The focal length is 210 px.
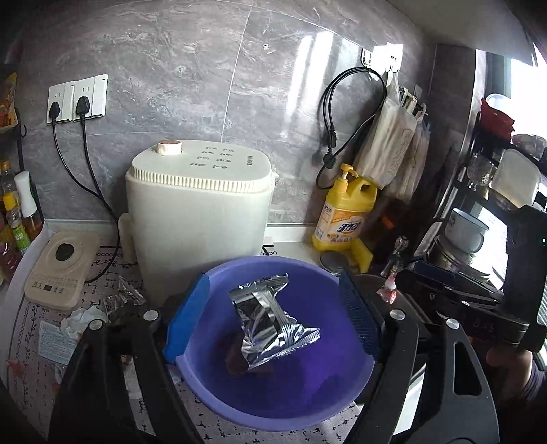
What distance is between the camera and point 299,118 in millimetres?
421

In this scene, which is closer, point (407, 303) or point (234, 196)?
point (234, 196)

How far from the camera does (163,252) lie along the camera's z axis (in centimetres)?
23.5

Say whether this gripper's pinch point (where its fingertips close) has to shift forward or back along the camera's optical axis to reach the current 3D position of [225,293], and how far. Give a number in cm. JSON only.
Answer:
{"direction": "forward", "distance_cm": 10.3}

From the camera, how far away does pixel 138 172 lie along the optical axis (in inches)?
7.67

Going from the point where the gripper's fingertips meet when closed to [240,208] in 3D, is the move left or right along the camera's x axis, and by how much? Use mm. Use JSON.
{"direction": "left", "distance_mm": 36}

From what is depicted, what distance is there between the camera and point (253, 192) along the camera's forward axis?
0.757 ft

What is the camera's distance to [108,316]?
245mm

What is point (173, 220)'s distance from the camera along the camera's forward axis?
215mm

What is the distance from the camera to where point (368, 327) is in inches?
2.99

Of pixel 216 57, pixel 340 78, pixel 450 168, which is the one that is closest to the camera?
pixel 216 57

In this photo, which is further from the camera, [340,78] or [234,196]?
[340,78]

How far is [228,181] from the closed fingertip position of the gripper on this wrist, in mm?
119

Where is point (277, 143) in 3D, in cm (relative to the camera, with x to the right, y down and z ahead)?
(0.9, -16.5, 44.0)

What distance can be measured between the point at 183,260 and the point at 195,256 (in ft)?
0.059

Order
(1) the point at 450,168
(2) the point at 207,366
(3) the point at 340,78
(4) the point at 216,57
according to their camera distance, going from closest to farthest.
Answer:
(2) the point at 207,366, (4) the point at 216,57, (3) the point at 340,78, (1) the point at 450,168

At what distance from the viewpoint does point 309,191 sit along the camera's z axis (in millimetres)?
532

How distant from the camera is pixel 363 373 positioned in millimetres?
134

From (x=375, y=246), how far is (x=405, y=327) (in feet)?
2.025

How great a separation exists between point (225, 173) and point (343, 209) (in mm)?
347

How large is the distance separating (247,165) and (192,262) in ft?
0.468

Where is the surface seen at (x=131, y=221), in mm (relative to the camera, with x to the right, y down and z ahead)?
(-186, 3, 231)

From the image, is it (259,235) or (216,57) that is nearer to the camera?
(259,235)

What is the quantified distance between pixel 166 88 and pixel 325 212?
45.9cm

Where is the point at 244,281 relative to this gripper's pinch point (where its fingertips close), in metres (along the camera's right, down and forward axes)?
(-0.033, 0.041, 0.113)

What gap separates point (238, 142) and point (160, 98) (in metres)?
0.189

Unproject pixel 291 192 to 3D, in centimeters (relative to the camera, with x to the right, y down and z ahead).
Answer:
(4.6, -6.5, 51.8)
